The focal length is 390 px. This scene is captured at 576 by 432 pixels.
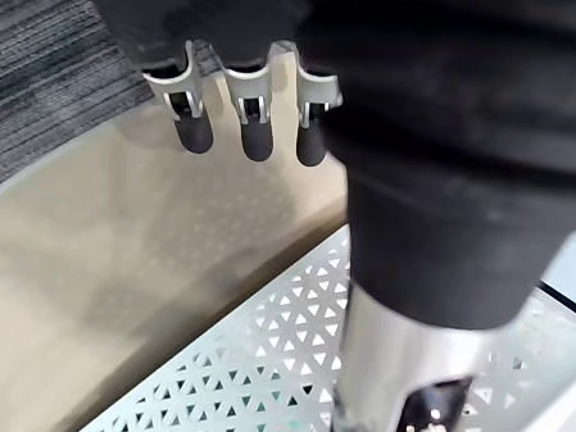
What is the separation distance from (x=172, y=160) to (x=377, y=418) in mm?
123

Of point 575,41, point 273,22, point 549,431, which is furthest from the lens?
point 549,431

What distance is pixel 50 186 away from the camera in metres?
0.140

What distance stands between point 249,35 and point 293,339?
0.151m

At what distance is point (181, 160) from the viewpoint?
6.34 inches

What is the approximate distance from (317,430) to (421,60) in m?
0.156

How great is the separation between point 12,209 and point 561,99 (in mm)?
159

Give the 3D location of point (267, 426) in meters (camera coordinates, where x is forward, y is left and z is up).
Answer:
(0.169, 0.009, -0.092)

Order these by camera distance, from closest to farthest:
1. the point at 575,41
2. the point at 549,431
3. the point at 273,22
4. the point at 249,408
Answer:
the point at 575,41
the point at 273,22
the point at 549,431
the point at 249,408

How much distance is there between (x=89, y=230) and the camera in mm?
154

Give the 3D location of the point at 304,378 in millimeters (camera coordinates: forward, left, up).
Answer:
(176, -8, -75)

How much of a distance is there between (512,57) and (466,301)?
35mm

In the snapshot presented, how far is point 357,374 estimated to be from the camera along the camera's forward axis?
0.074m

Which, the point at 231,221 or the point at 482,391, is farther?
the point at 231,221

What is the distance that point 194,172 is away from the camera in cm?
16.6

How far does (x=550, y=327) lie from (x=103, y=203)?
18.8cm

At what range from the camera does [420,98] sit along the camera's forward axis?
4.7cm

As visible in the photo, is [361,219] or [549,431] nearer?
[361,219]

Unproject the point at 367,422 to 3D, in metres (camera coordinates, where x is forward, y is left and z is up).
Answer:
(0.076, -0.016, -0.041)

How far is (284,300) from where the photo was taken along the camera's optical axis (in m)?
0.207

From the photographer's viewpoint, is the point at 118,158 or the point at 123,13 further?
the point at 118,158

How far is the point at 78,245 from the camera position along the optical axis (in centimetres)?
15.5

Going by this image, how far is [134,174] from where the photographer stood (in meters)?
0.153
